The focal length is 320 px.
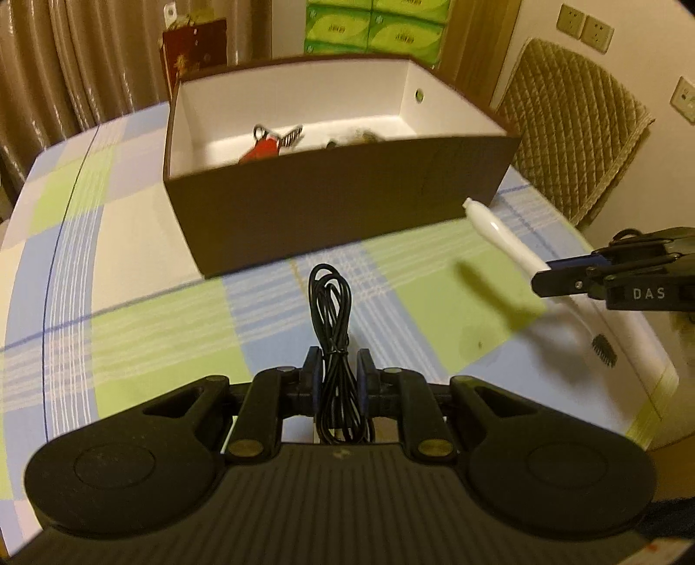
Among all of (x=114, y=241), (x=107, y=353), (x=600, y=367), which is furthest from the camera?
(x=114, y=241)

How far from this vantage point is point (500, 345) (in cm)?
26.9

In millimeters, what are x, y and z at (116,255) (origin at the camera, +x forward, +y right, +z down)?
(297, -250, -24)

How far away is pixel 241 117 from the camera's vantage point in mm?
407

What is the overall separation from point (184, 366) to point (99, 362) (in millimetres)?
91

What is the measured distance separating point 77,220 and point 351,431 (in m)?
0.43

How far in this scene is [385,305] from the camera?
0.951ft

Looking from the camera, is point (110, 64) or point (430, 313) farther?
point (110, 64)

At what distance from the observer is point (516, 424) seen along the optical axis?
62 millimetres

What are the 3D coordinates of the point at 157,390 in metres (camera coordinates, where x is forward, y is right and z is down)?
(0.223, -0.149, 0.092)

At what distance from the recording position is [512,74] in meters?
0.71

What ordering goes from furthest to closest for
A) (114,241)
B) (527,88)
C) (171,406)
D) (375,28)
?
1. (527,88)
2. (375,28)
3. (114,241)
4. (171,406)

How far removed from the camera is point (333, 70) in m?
0.39

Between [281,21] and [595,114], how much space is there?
3.716 ft

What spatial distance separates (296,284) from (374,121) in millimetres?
332

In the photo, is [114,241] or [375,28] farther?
[375,28]

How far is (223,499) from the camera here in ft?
0.14

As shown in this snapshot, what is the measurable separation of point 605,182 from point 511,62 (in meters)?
0.48

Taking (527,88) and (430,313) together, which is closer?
(430,313)

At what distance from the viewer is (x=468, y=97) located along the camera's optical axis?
336mm

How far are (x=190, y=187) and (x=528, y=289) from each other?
13.27 inches

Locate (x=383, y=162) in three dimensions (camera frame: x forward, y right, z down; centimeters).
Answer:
(25.3, 3.5, -9.4)

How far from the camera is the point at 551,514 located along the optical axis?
0.114 ft
